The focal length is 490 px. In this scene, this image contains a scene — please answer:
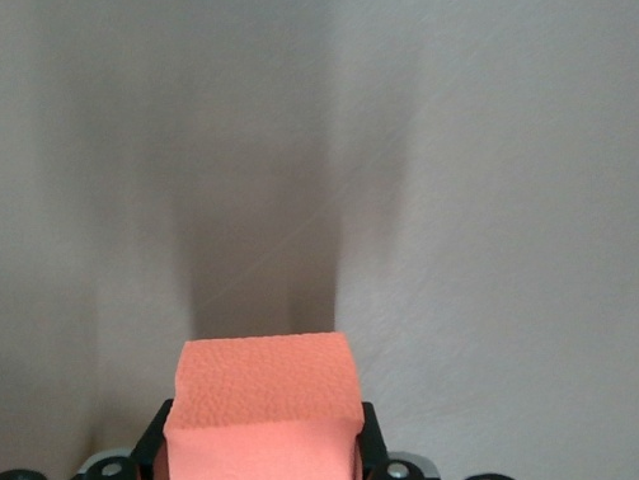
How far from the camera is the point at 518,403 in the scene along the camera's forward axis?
0.718 ft

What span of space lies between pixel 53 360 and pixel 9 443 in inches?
2.03

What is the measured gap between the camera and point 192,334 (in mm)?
211

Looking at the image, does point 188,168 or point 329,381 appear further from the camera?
point 188,168

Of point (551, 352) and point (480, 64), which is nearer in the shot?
point (480, 64)

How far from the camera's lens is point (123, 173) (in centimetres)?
19.7

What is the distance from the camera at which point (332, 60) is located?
0.620 feet

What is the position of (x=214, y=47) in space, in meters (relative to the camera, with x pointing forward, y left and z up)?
(0.188, 0.040, 0.073)

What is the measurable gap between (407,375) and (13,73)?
0.668ft

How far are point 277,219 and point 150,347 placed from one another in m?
0.081

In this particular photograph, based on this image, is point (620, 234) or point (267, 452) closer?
point (267, 452)

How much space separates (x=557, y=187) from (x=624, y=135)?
3.1cm

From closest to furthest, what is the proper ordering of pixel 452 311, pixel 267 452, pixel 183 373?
1. pixel 267 452
2. pixel 183 373
3. pixel 452 311

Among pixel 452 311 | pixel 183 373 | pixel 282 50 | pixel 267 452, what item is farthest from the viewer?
pixel 452 311

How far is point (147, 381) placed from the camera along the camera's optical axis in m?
0.216

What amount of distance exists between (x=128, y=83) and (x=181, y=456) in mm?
139

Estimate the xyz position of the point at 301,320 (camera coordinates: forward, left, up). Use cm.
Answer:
(21.0, 0.8, -3.5)

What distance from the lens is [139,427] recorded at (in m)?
0.220

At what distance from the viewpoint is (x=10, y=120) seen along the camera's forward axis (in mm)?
192

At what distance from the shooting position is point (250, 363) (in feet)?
0.524

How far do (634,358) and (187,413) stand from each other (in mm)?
191

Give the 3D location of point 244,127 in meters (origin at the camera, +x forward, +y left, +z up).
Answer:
(0.194, 0.030, 0.044)

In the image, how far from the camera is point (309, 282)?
207 mm
